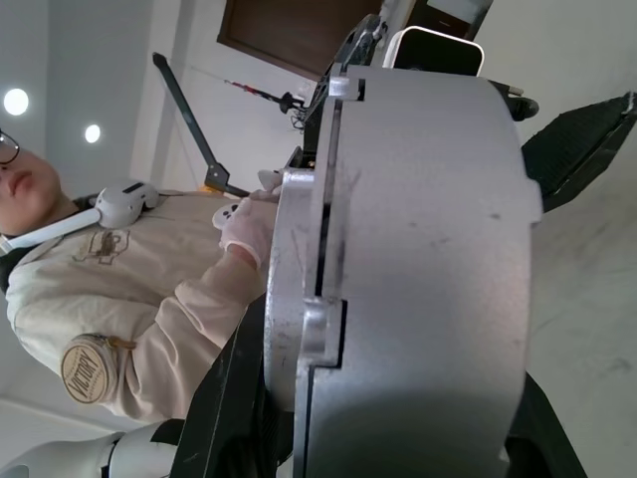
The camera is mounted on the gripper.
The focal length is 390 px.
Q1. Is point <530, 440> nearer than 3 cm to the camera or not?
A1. No.

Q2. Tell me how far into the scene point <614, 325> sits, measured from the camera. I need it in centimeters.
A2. 18.8 cm.

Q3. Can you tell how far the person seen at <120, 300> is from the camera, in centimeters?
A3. 59.0 cm.

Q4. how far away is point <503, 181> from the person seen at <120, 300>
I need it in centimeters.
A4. 62.8 cm.

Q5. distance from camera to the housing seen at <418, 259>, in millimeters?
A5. 56 mm.

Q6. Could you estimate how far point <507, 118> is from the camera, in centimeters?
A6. 6.5 cm.

